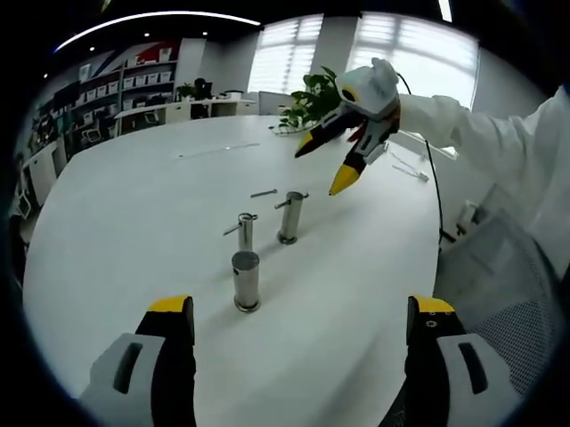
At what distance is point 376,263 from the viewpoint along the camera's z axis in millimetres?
239

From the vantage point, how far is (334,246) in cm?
25.2

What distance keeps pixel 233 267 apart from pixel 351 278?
0.480 feet

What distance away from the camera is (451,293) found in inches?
7.95

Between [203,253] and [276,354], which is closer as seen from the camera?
[276,354]

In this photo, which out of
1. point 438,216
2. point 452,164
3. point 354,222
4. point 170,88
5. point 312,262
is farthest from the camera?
point 170,88

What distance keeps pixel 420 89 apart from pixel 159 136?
8.351 feet

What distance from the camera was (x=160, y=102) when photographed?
2121mm

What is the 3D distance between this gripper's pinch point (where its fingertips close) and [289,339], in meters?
0.057

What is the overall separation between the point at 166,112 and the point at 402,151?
2.826 m

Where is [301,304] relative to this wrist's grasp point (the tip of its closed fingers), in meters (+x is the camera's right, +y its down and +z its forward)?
(0.000, 0.028, 0.058)

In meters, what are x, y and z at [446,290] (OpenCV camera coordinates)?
(0.235, 0.115, 0.212)

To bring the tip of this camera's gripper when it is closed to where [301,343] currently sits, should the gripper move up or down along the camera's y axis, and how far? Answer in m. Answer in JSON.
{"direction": "down", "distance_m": 0.053}

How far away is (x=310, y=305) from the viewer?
174 millimetres

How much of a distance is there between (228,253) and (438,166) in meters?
2.364

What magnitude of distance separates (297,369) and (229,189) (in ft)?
0.950

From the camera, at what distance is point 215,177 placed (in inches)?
13.51

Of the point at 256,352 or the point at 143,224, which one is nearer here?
the point at 256,352

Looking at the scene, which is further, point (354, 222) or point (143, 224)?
point (354, 222)

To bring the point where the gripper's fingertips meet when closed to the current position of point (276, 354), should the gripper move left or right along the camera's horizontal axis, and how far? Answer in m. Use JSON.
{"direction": "left", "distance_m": 0.021}

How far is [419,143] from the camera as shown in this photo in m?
1.757

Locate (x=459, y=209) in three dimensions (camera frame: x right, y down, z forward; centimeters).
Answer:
(193.1, -9.5, 164.4)

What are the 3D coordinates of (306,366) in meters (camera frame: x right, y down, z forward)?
(0.008, 0.126, 0.122)

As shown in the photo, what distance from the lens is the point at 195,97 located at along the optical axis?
2453 millimetres

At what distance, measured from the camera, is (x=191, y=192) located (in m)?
0.287

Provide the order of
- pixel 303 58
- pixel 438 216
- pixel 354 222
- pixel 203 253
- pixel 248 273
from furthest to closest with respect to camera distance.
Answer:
pixel 303 58 → pixel 438 216 → pixel 354 222 → pixel 203 253 → pixel 248 273

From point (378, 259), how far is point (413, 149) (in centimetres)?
221.5
